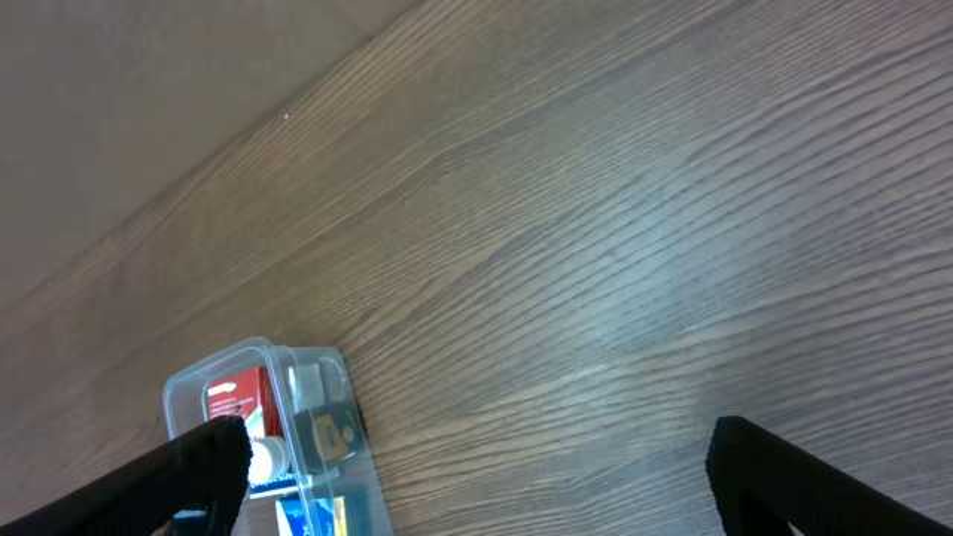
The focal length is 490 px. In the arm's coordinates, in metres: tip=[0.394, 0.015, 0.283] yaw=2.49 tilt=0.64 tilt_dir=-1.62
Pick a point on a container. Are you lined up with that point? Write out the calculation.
Container: at (322, 426)
Spot straight below the gripper: (623, 344)
Offset right in the image ≈ -0.241 m
Offset up in the image ≈ -0.075 m
Image right, in the arm's axes = (cos(yaw), sin(yaw)) = (cos(2.49), sin(2.49)) = (-0.795, 0.606)
Image up, in the arm's axes = (-sin(yaw), cos(yaw)) = (-0.606, -0.795)
Move = offset right × image right + offset up × image up = -0.241 × (-0.795, 0.606) + (-0.075) × (-0.606, -0.795) = (0.237, -0.086) m
New position = tip + move = (0.394, 0.015) + (0.237, -0.086) = (0.631, -0.071) m
Length of the move = √(0.237² + (-0.086)²) = 0.252 m
Lined up (within 0.02 m)? 0.252 ≥ 0.02, so no
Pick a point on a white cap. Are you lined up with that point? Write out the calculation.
White cap: at (270, 447)
Spot straight below the gripper: (623, 344)
Offset right in the image ≈ -0.274 m
Offset up in the image ≈ -0.091 m
Image right, in the arm's axes = (cos(yaw), sin(yaw)) = (cos(2.49), sin(2.49)) = (-0.795, 0.606)
Image up, in the arm's axes = (-sin(yaw), cos(yaw)) = (-0.606, -0.795)
Move = offset right × image right + offset up × image up = -0.274 × (-0.795, 0.606) + (-0.091) × (-0.606, -0.795) = (0.273, -0.094) m
New position = tip + move = (0.394, 0.015) + (0.273, -0.094) = (0.667, -0.079) m
Length of the move = √(0.273² + (-0.094)²) = 0.289 m
Lined up (within 0.02 m)? 0.289 ≥ 0.02, so no
